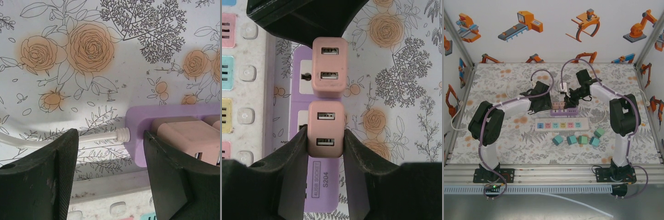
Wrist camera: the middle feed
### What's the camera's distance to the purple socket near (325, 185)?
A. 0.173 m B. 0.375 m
A

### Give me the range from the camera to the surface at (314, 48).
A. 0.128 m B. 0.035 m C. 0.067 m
A

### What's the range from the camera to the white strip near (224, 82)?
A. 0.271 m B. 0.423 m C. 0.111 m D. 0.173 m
D

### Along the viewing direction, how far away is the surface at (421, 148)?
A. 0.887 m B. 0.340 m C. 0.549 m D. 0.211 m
D

